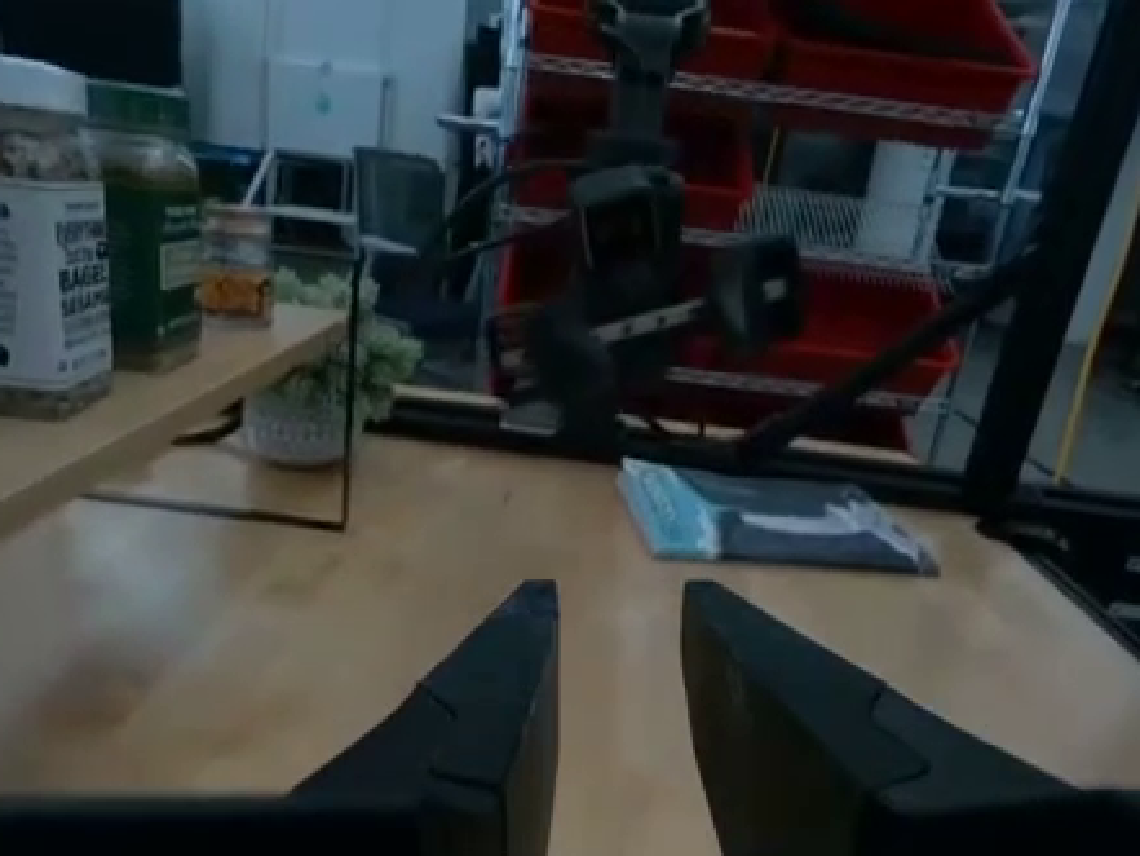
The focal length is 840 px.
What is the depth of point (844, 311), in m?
2.196
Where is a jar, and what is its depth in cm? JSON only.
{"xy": [3, 182], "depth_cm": 24.1}
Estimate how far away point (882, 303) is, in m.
2.172
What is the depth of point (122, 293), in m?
0.317
